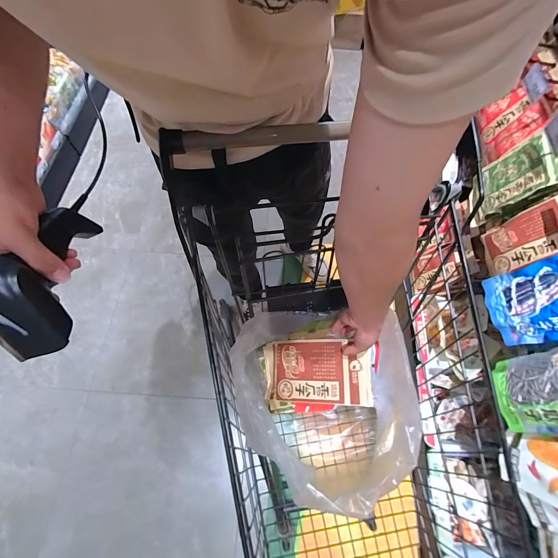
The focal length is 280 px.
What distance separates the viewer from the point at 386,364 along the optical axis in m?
0.597

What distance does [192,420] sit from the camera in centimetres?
99.8

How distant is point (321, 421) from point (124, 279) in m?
1.070

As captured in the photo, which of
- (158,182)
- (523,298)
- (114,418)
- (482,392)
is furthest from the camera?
(158,182)

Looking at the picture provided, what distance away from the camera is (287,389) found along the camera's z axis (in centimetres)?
59.2

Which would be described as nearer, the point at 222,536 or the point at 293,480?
the point at 293,480

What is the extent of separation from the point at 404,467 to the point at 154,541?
2.928 feet

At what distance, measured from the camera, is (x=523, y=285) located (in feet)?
2.102

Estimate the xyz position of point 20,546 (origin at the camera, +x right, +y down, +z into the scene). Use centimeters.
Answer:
(-81.0, 83.9, 87.4)

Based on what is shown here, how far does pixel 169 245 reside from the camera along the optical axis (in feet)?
4.216

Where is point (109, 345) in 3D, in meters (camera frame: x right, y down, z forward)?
(-0.701, 0.274, 1.151)

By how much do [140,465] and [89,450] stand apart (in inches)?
7.59

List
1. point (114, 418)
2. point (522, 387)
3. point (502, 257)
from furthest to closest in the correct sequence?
point (114, 418) > point (502, 257) > point (522, 387)

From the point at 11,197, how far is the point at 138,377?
3.300ft

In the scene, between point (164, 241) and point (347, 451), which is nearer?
point (347, 451)

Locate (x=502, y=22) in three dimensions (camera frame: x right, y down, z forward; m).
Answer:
(0.094, -0.107, 0.117)

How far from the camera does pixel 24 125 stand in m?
0.277

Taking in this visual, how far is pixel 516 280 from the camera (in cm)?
65.5

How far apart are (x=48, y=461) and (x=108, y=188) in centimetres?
119.3

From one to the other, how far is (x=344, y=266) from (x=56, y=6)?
1.038 feet

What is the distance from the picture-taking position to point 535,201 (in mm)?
682

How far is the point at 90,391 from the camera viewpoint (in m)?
1.054

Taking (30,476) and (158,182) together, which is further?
(158,182)
